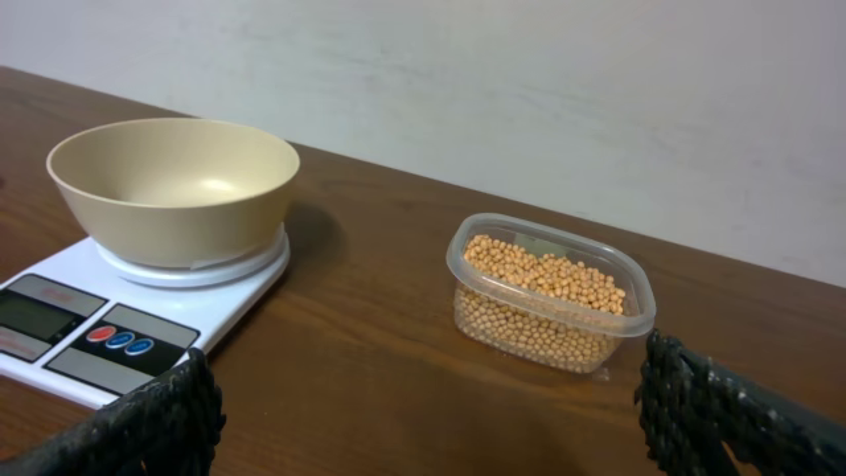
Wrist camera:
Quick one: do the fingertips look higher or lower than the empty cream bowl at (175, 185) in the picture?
In the picture, the fingertips appear lower than the empty cream bowl at (175, 185).
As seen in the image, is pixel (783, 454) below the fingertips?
Yes.
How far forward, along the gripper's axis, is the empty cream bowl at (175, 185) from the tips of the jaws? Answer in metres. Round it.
0.30 m along the approach axis.
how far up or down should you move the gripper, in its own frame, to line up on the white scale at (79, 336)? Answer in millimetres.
For the arm to point straight at the white scale at (79, 336), its up/down shift in the tool frame is 100 mm down.
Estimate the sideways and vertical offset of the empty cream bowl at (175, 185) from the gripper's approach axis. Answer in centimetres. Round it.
You'd move 22 cm to the left and 5 cm down.
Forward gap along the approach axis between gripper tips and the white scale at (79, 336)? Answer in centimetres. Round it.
About 15 cm.
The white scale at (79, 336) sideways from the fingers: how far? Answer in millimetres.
Looks like 217 mm to the left.
